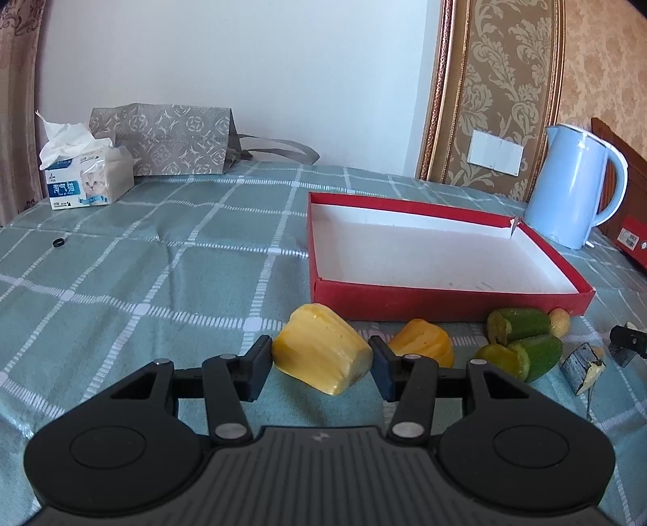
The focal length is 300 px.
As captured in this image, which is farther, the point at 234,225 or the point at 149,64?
the point at 149,64

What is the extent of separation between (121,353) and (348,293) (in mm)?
163

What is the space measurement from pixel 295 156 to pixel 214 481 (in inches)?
24.46

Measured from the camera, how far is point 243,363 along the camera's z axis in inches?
4.08

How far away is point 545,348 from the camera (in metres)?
0.169

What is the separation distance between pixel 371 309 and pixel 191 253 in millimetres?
178

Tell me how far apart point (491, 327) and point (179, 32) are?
3.027ft

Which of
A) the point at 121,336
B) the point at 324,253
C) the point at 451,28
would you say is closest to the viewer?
the point at 121,336

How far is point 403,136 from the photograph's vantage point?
28.93 inches

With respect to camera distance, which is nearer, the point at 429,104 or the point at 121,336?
the point at 121,336

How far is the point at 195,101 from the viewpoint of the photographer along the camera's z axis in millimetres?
669

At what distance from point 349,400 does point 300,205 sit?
0.297 m

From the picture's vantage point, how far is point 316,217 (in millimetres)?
360

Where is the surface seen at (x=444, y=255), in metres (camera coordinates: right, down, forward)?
(0.140, -0.018, 0.324)

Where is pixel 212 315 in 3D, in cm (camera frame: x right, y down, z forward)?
(-7.9, 3.3, 21.1)

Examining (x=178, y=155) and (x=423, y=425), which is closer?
(x=423, y=425)

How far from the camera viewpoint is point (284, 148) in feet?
1.911

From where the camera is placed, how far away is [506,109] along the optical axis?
597 millimetres

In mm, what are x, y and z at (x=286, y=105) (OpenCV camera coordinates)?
(-88, -422, 691)

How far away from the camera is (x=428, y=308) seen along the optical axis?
21.5 centimetres

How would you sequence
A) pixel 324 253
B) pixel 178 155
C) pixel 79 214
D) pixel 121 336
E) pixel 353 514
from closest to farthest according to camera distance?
1. pixel 353 514
2. pixel 121 336
3. pixel 324 253
4. pixel 79 214
5. pixel 178 155

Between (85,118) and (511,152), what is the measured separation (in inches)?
49.80

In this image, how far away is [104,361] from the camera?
15.6 centimetres
